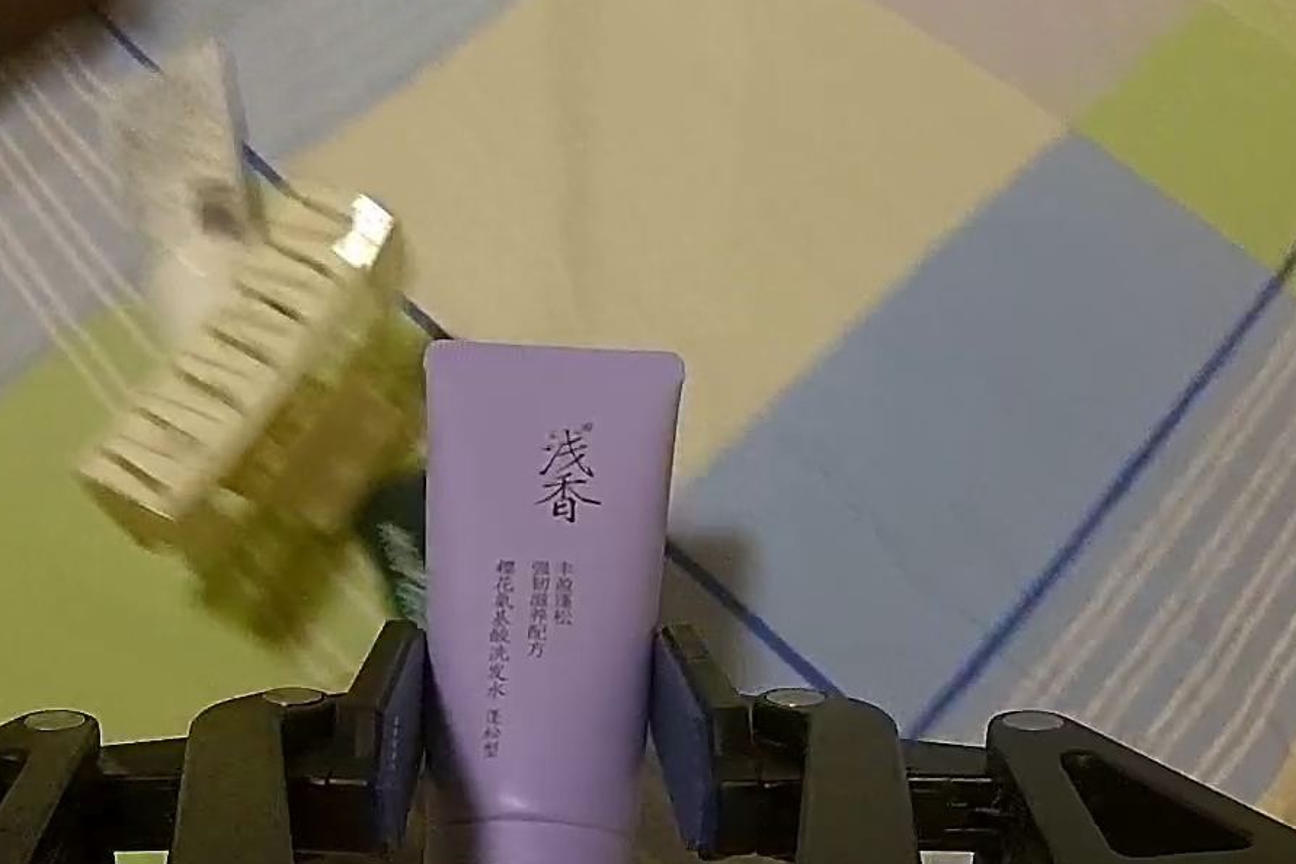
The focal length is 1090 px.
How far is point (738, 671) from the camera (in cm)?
22.2
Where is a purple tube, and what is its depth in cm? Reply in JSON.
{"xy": [547, 549], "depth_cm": 13.3}
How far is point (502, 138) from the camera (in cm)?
29.7
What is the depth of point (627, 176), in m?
0.286
